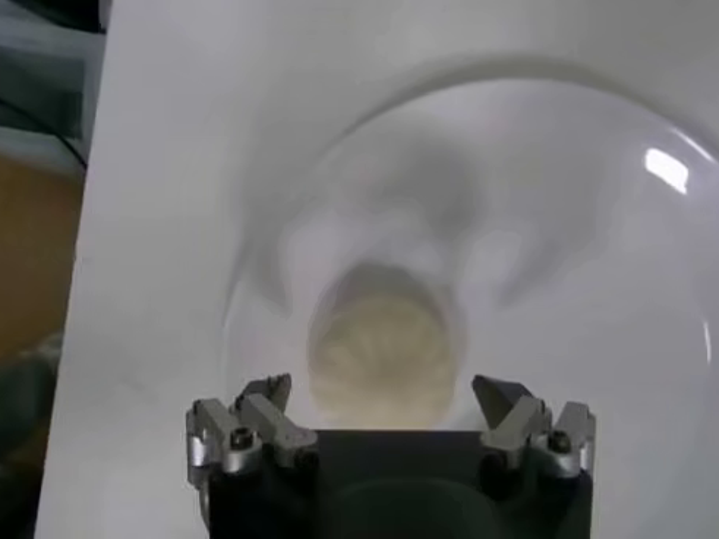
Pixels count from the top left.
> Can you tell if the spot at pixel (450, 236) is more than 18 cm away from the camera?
Yes
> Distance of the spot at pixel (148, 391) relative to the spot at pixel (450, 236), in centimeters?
Taking depth into account, the spot at pixel (450, 236) and the spot at pixel (148, 391) are 19.4 cm apart.
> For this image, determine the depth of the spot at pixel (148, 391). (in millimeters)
Seen from the camera, the spot at pixel (148, 391) lies at a depth of 277 mm.
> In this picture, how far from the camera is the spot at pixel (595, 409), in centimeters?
The spot at pixel (595, 409) is at a depth of 27.9 cm.
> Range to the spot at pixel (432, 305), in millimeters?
Relative to the camera, the spot at pixel (432, 305) sits at a depth of 268 mm.
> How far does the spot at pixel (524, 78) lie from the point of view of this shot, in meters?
Relative to the camera, the spot at pixel (524, 78) sits at a depth of 0.270 m.
